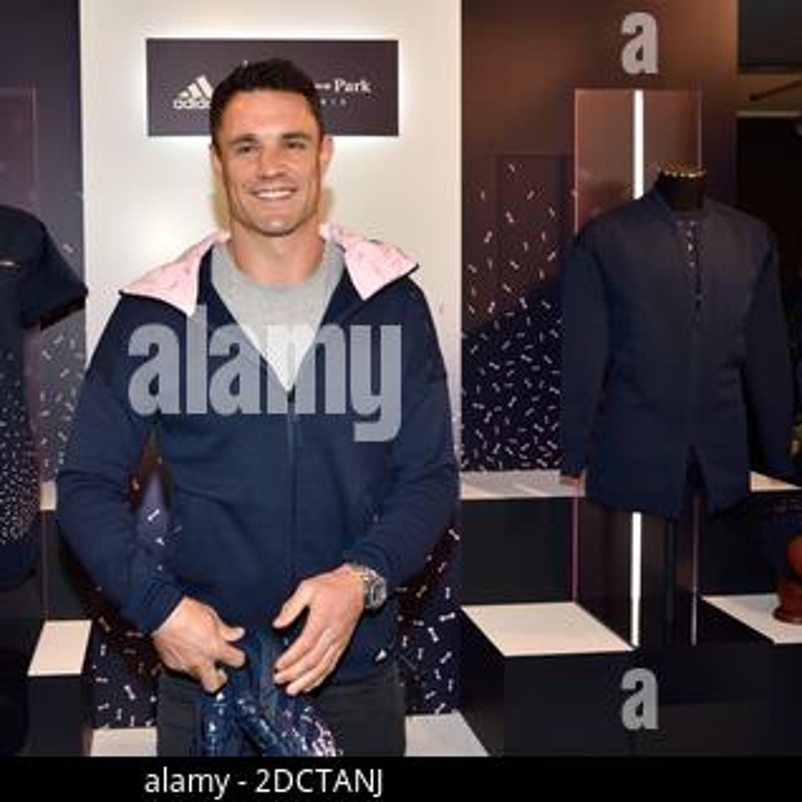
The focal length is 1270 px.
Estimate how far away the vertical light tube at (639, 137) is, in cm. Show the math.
Edge pixels: (638, 88), (638, 197)
Physical size ≈ 32.8 cm
Apparent size = 197 − 88 = 109 px
Depth = focal length × physical size / apparent size = 1270 × 32.8 / 109 = 382.2 cm
